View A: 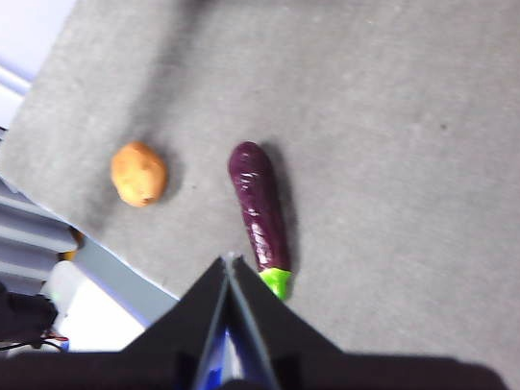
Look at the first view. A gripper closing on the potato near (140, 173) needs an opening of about 6.4 centimetres.
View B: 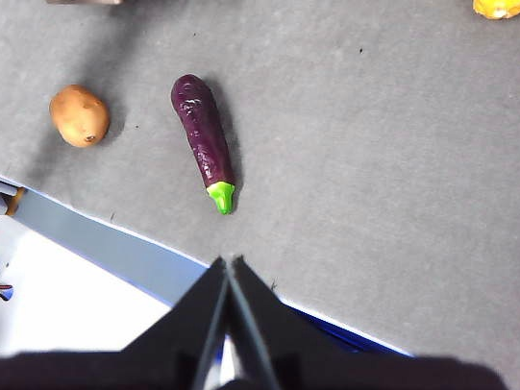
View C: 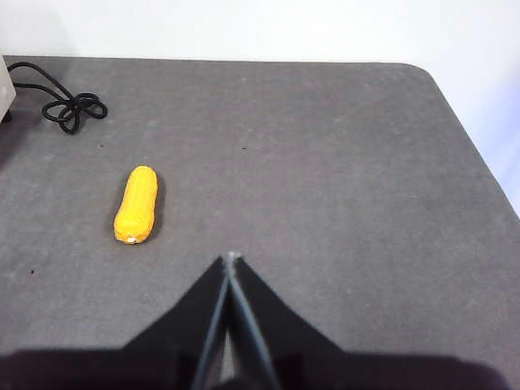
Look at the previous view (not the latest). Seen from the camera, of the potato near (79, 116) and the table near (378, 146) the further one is the potato.
